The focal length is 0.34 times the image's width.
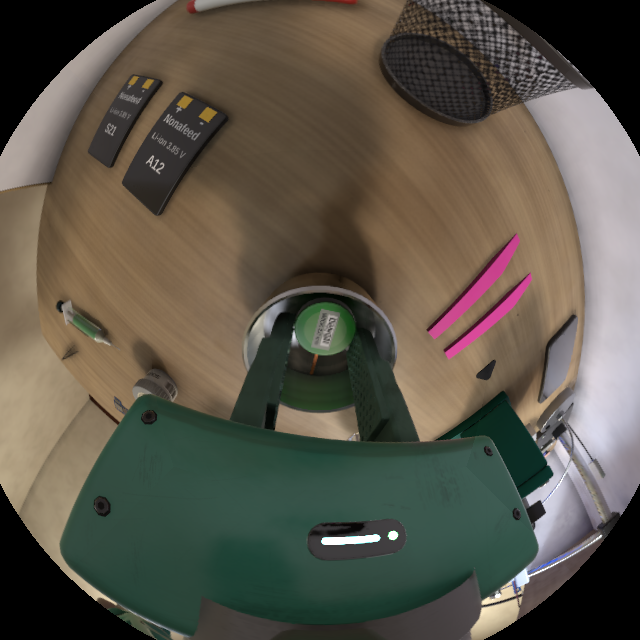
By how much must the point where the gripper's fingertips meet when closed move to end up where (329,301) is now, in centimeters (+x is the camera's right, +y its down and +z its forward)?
(0.4, -1.5, -2.6)

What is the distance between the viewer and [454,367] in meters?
0.161

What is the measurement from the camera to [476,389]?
6.97 inches

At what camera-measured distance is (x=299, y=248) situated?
120 millimetres

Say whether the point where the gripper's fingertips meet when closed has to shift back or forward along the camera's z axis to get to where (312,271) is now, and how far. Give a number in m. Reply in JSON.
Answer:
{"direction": "back", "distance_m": 0.020}

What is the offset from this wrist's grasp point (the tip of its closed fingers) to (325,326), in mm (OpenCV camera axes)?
(2, 0, -20)

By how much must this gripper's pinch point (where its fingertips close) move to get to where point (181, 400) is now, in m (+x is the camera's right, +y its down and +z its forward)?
(-0.144, 0.079, 0.035)

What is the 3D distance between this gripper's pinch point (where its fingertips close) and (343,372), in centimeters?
3.8

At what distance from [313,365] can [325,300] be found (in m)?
0.050

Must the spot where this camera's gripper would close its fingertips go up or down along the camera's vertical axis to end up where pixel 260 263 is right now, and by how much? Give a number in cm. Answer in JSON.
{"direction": "up", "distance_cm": 3.8}

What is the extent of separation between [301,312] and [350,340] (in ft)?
0.113

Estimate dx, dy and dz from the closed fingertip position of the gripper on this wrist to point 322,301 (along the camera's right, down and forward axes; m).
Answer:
(0.000, -0.014, -0.026)

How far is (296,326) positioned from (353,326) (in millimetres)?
33

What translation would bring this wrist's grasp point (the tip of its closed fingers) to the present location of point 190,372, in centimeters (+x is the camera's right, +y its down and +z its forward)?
(-11.5, 4.2, 1.7)

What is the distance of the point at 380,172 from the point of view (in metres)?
0.099

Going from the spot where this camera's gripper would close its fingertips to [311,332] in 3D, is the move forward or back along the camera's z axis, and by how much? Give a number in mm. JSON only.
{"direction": "back", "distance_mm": 18}

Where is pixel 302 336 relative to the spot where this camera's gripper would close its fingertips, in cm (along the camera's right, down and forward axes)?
(-1.2, 0.6, -1.7)

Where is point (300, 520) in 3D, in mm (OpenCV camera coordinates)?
(-3, 35, 27)

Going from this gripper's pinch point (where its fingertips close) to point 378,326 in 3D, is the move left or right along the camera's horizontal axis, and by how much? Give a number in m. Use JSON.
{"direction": "right", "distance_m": 0.035}

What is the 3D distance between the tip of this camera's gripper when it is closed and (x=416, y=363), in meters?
0.082
